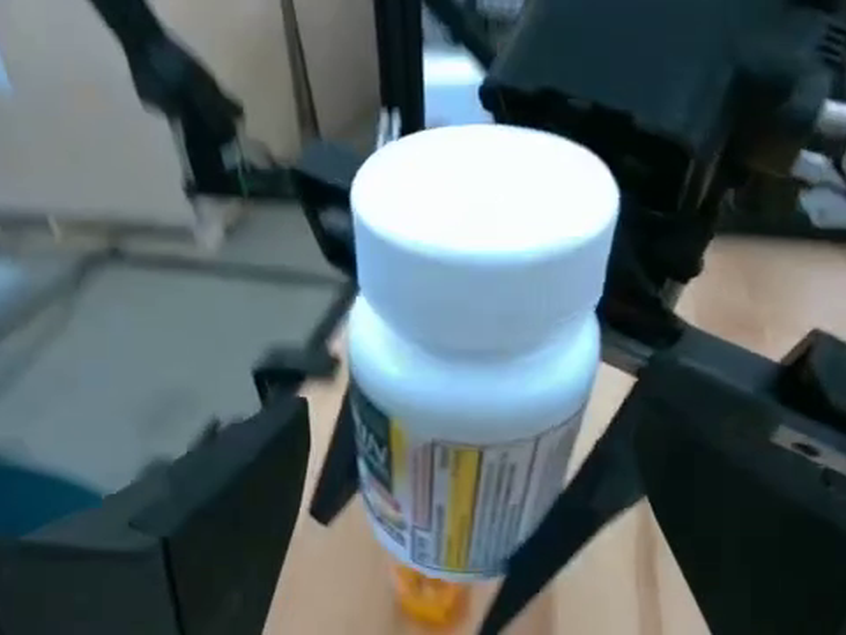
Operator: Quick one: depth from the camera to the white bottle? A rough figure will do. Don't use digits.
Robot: three inches
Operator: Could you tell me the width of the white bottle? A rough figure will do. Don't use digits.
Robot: two inches
